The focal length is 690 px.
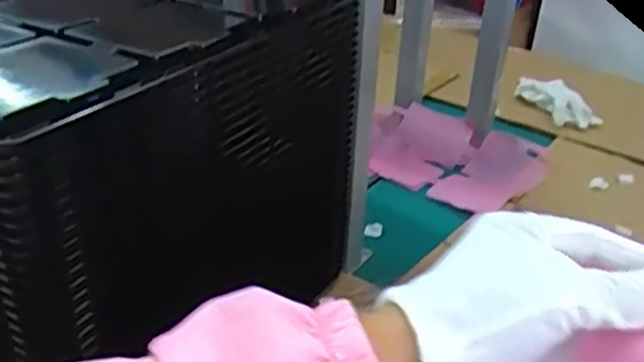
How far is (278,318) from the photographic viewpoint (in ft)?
0.806

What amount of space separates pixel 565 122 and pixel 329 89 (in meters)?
0.596

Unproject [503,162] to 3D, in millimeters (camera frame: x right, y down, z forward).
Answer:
(241, -25, 913)

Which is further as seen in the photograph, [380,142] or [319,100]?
[380,142]

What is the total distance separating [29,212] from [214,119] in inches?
5.39

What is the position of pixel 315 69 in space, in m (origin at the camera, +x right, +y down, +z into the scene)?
(-0.005, -0.082, 0.505)

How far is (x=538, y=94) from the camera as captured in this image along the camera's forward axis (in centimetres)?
107.4

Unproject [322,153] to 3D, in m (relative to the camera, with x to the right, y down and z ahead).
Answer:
(0.000, -0.022, 0.558)

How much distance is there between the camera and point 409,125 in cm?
90.7

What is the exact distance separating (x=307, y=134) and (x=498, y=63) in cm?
44.3

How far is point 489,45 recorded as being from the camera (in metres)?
0.865

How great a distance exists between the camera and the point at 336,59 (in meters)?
0.534

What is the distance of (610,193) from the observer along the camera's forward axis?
2.848 ft

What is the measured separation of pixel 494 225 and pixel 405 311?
62 mm

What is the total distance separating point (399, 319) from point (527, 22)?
268.1 cm

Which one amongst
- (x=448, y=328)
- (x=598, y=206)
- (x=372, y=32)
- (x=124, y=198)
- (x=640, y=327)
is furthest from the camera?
(x=598, y=206)

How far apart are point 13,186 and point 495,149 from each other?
0.716 m

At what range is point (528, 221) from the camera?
0.288m

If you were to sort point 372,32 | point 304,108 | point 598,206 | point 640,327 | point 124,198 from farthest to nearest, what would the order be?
point 598,206 → point 372,32 → point 304,108 → point 124,198 → point 640,327

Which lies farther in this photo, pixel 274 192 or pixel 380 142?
pixel 380 142

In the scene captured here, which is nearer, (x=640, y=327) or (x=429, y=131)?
(x=640, y=327)

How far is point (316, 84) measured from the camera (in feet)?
1.683

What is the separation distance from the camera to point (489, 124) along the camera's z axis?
921mm
